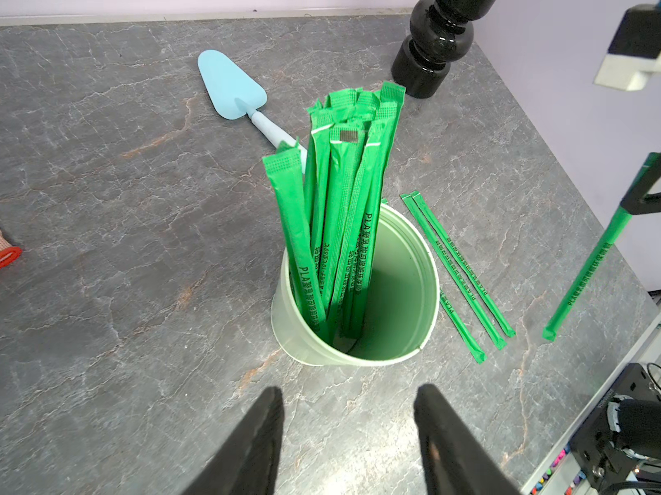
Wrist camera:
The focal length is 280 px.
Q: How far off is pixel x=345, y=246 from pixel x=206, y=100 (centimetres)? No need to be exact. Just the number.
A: 32
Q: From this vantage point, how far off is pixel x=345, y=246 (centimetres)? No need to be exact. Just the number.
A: 17
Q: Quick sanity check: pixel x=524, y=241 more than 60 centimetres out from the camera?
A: no
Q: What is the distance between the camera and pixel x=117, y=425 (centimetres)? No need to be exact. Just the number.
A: 25
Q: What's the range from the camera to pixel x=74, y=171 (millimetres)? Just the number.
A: 306
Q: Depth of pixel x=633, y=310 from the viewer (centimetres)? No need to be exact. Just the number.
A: 45
